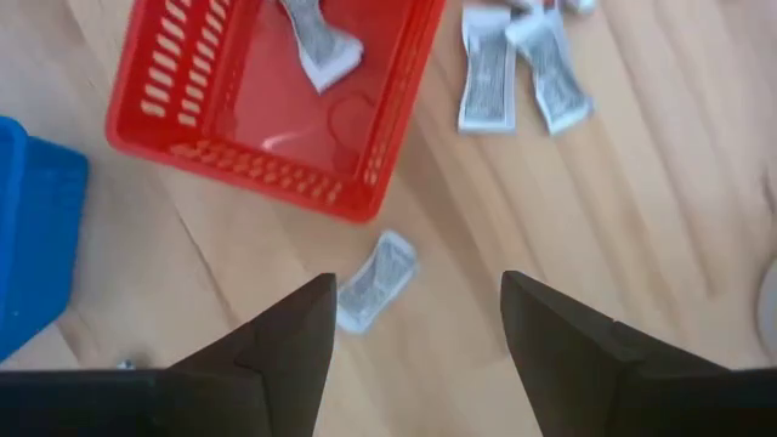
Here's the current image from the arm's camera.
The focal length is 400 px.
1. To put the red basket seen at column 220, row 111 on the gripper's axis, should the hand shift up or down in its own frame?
Up.
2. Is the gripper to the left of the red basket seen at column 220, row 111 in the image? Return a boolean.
False
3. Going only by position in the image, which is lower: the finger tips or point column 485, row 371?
Point column 485, row 371.
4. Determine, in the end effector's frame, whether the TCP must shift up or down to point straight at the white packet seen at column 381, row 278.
Down.
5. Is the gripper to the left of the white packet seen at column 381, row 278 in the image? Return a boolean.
False
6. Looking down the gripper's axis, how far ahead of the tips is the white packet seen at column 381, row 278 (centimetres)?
About 9.7 centimetres.
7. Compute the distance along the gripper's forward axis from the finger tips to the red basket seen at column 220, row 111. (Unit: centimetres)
About 11.8 centimetres.
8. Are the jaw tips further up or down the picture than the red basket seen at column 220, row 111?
Down.
